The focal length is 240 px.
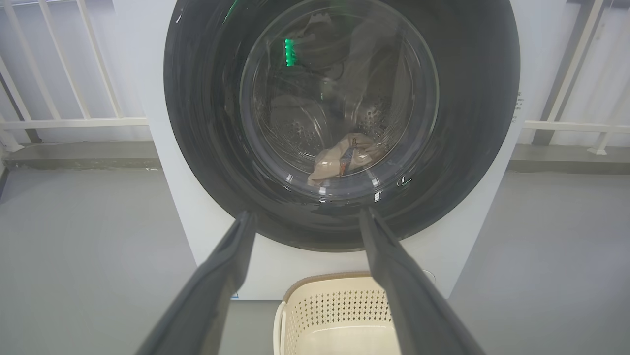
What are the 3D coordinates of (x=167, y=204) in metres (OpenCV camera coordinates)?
(-0.610, 0.061, 0.963)

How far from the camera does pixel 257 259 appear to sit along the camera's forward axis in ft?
1.657

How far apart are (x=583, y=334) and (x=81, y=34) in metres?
1.942

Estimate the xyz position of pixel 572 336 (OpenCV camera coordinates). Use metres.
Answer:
(0.585, 0.335, 0.517)

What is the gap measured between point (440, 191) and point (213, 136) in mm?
366

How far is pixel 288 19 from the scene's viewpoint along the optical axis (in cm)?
30.5

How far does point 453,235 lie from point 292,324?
371 mm

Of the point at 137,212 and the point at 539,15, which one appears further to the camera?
the point at 137,212

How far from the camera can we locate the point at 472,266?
0.703 metres

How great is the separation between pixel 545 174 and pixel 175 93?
5.574 feet

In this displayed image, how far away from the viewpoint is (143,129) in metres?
1.247

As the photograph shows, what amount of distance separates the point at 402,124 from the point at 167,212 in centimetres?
92.0

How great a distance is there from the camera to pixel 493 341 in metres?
0.515

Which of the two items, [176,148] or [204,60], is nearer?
[204,60]

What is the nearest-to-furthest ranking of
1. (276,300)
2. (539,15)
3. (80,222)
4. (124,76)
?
(539,15)
(276,300)
(80,222)
(124,76)

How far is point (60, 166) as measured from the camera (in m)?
1.188

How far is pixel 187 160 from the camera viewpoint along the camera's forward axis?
36.8cm

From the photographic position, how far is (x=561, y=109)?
50.28 inches

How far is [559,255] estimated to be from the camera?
2.431 ft

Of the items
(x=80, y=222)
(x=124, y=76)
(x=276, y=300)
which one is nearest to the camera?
(x=276, y=300)

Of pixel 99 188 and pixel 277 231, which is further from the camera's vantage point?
pixel 99 188

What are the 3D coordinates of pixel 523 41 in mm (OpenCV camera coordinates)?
(279, -201, 311)

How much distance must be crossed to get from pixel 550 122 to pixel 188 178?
1.788 metres
